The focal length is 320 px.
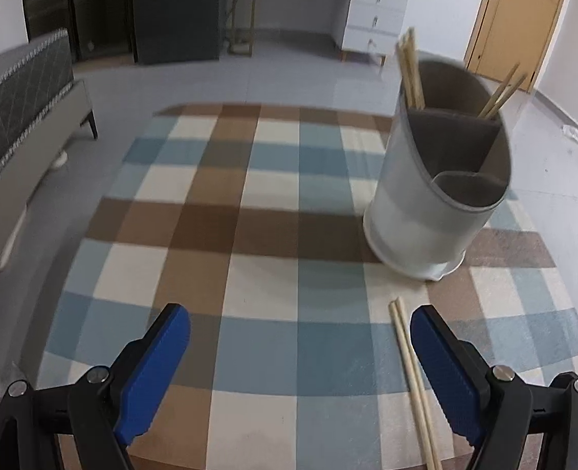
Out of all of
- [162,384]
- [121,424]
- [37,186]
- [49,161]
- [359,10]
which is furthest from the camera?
[359,10]

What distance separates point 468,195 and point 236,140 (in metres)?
0.306

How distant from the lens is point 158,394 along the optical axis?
82 mm

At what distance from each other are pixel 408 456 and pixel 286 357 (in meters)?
0.128

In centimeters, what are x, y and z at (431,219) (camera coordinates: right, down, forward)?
(11.0, -1.2, 22.7)

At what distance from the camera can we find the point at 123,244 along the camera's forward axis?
0.289 meters

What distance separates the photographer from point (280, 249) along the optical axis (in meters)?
0.304

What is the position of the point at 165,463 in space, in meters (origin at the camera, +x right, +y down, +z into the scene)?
(-0.089, 0.163, 0.168)

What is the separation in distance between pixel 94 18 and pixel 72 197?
4.313ft

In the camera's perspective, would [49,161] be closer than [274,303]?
No

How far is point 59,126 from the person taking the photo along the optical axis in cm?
71.6

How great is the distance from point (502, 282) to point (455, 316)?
0.090 metres

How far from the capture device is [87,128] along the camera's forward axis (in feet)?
3.422

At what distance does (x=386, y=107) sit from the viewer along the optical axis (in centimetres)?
133.1

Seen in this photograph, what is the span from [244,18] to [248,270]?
2.087 meters

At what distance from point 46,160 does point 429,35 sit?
2.525m

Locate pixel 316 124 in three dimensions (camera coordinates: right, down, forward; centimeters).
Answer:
(4.2, -17.0, 46.6)

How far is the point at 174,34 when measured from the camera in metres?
1.369

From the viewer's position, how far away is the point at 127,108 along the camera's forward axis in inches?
45.24

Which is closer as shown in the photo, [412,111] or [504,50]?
[412,111]

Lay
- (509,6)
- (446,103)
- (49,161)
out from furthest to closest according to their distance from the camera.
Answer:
(509,6) → (49,161) → (446,103)

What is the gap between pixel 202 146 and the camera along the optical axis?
1.327 ft

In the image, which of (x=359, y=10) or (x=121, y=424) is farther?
(x=359, y=10)
